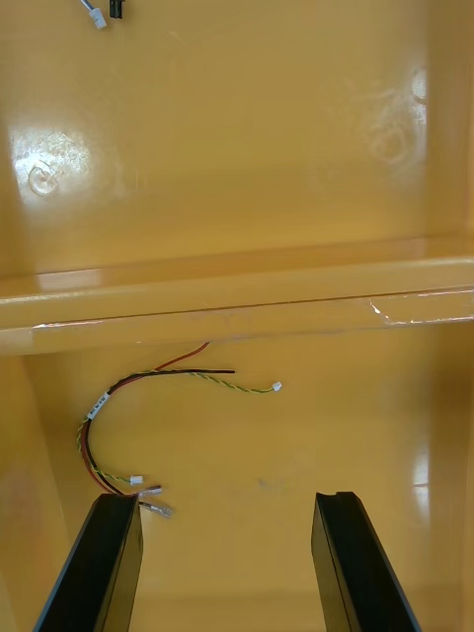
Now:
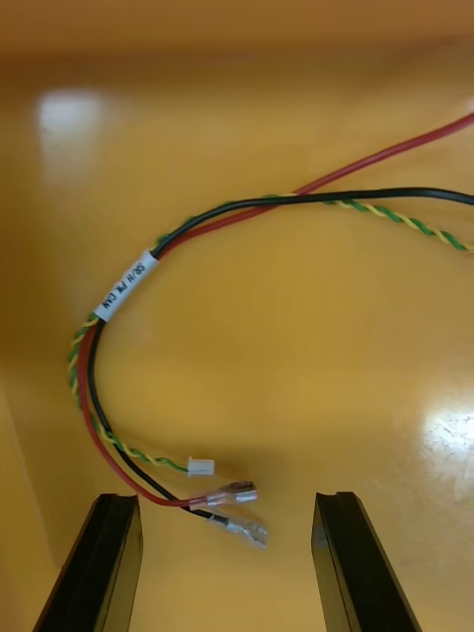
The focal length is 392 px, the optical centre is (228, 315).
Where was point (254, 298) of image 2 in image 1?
[148, 406]
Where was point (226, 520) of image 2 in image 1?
[150, 505]
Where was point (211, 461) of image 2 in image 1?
[141, 476]
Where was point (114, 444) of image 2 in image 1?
[97, 472]
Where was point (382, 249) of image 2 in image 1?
[190, 385]
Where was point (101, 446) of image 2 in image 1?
[92, 474]
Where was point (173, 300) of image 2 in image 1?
[117, 409]
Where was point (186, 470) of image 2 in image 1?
[129, 481]
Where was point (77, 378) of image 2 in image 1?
[80, 444]
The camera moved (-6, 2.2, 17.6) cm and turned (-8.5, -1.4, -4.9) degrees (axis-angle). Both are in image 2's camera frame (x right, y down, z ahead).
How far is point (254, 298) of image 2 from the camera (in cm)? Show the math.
Same point in image 1: (148, 406)
Lens distortion: small
With the camera's turn undone = (148, 406) rotated by (8.5, 1.4, 4.9) degrees = (155, 340)
Shift in x = 155 - 254 = -99 px
Pixels from centre = 155 - 228 = -73 px
Depth = (focal length * move right - pixels from centre * move ahead) / shift = (392 * (-6) - (-73) * 17.6) / (-99) = (-2352 - (-1284.8)) / (-99) = -1067.2 / (-99) = 10.8 cm
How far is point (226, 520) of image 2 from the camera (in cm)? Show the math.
Same point in image 1: (150, 505)
Lens distortion: small
With the camera's turn undone = (150, 505) rotated by (8.5, 1.4, 4.9) degrees = (151, 431)
Shift in y = 431 - 520 = -89 px
Pixels from centre = 431 - 315 = 116 px
Depth = (focal length * move down - pixels from centre * move ahead) / shift = (392 * 2.2 - 116 * 17.6) / (-89) = (862.4 - 2041.6) / (-89) = -1179.2 / (-89) = 13.2 cm
